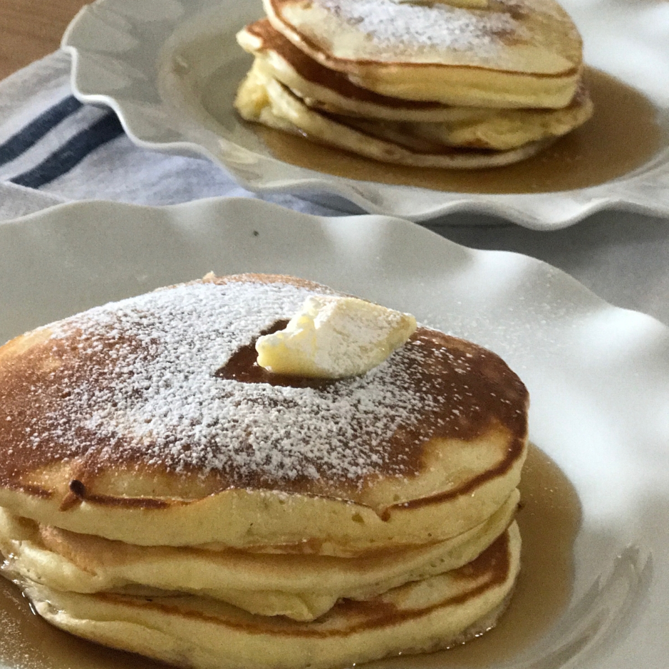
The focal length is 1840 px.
Q1. How long is the melting butter at pixel x=333, y=338 at its longest point?
A1. 34mm.

Q2. How far into the scene is the melting butter at pixel x=333, y=338, counting from the camera?
A2. 392mm.

